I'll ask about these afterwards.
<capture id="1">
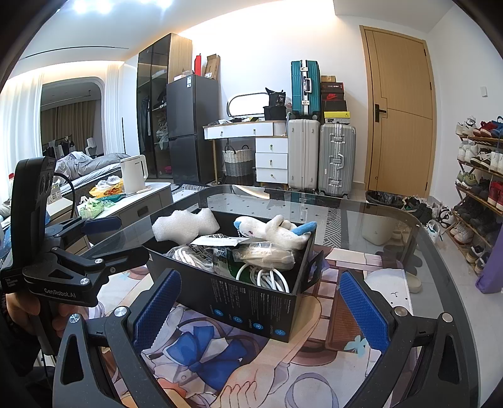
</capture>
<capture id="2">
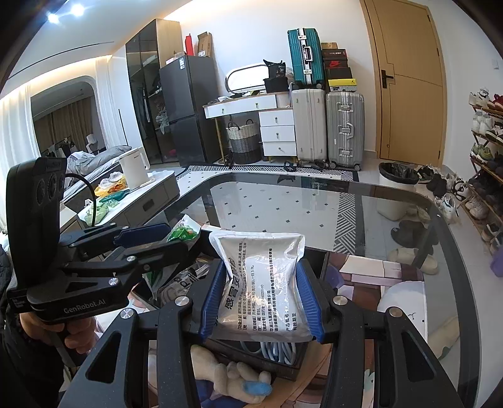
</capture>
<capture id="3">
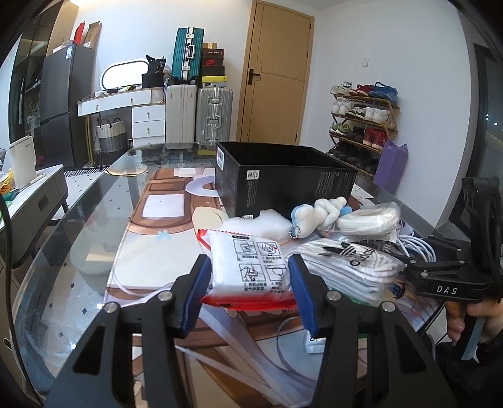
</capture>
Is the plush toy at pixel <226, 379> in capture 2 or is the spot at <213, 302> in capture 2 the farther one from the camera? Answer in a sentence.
In terms of distance to the camera, between the plush toy at pixel <226, 379> in capture 2 and the spot at <213, 302> in capture 2 the larger belongs to the plush toy at pixel <226, 379> in capture 2.
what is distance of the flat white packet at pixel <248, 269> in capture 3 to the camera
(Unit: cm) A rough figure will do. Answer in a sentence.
Along the camera's viewing axis, the flat white packet at pixel <248, 269> in capture 3 is 11 cm out.
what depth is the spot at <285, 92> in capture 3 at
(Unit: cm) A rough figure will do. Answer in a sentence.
The depth of the spot at <285, 92> in capture 3 is 224 cm.
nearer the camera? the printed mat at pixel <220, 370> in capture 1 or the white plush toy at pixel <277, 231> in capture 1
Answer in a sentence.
Comparing the printed mat at pixel <220, 370> in capture 1 with the white plush toy at pixel <277, 231> in capture 1, the nearer to the camera is the printed mat.
